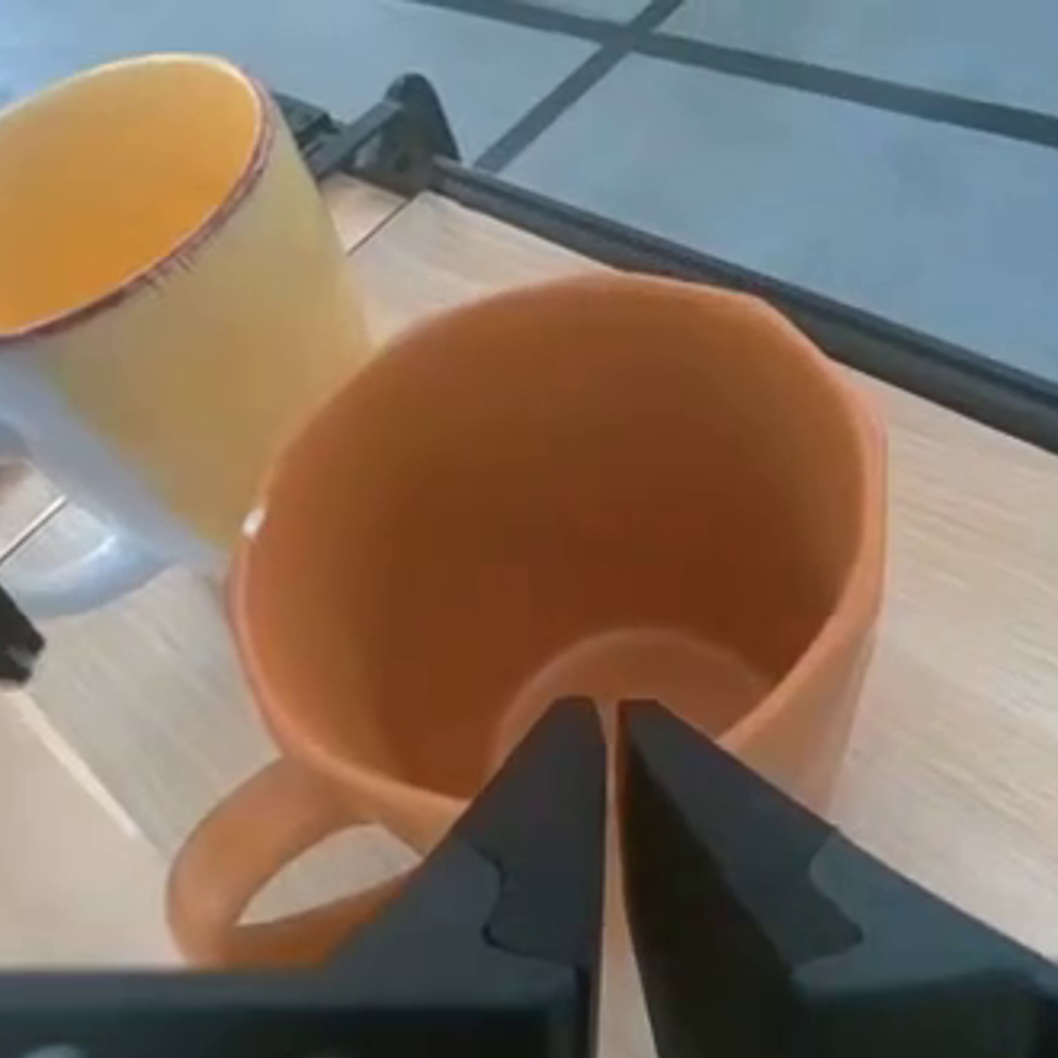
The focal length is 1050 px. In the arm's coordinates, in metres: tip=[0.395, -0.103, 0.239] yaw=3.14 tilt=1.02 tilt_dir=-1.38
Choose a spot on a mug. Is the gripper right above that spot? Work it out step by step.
Mug: pixel (569, 517)
Going straight down, the gripper lands at: (754, 1007)
Offset right in the image ≈ -0.021 m
Offset up in the image ≈ 0.082 m
Image right, in the arm's axes = (cos(yaw), sin(yaw)) = (cos(3.14), sin(3.14)) = (-1.000, 0.002)
Image up, in the arm's axes = (-sin(yaw), cos(yaw)) = (-0.002, -1.000)
Move = offset right * image right + offset up * image up = -0.021 * (-1.000, 0.002) + 0.082 * (-0.002, -1.000) = (0.021, -0.082) m
New position = tip + move = (0.395, -0.103) + (0.021, -0.082) = (0.416, -0.185) m
Length of the move = sqrt(0.021^2 + (-0.082)^2) = 0.085 m
Lined up (within 0.02 m)? 0.085 >= 0.02, so no
